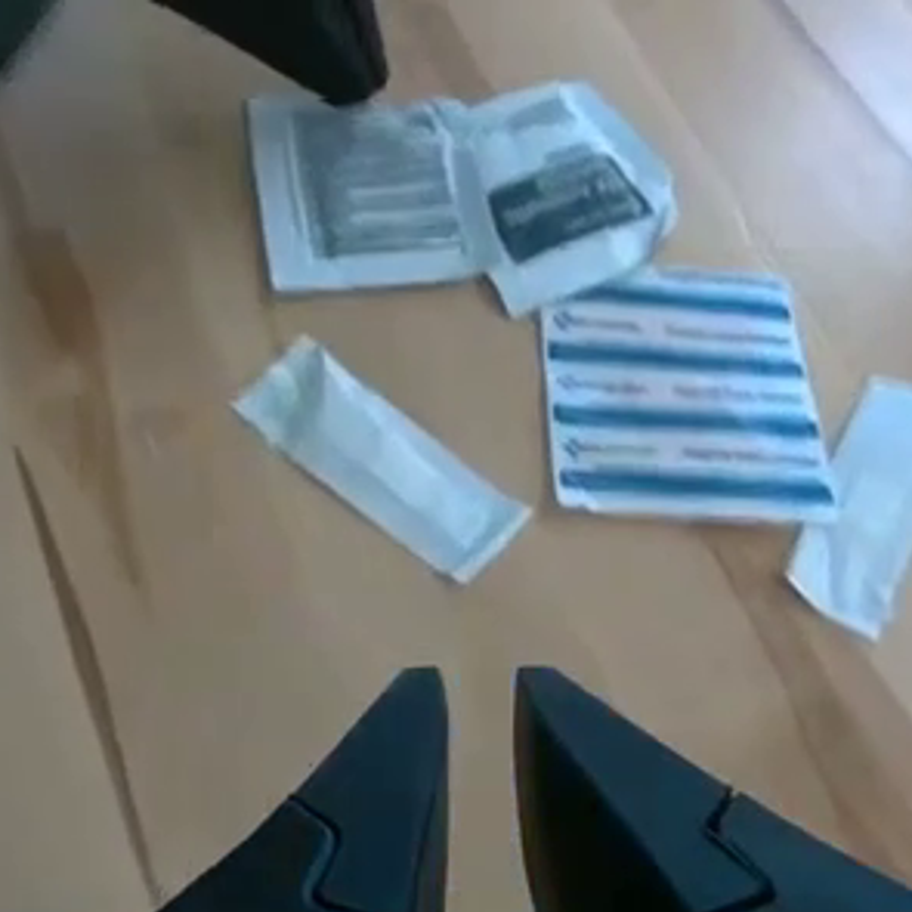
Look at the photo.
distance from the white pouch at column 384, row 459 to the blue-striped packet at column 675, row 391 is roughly 66 millimetres
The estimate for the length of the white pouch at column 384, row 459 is 60 millimetres.
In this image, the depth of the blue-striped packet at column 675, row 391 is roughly 216 millimetres.
